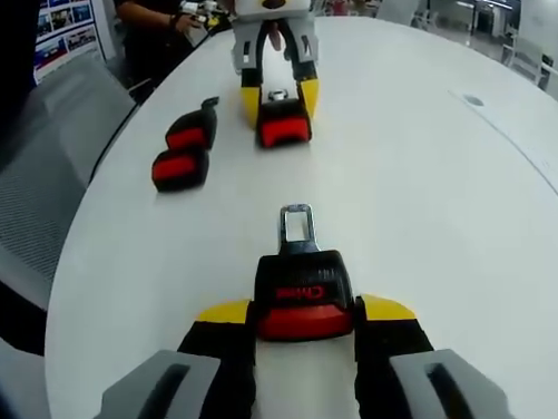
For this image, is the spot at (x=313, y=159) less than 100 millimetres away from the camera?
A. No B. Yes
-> A
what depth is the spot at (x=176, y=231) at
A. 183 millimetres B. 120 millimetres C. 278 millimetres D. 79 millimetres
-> A
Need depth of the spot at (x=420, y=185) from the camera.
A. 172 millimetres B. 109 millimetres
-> A
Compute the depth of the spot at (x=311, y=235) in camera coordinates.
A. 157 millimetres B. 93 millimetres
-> A
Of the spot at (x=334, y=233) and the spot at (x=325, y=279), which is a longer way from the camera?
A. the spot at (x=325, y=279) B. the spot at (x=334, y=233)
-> B
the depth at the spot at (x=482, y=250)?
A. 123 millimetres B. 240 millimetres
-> A
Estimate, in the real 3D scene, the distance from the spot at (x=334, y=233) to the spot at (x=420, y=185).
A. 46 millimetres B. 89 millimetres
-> B
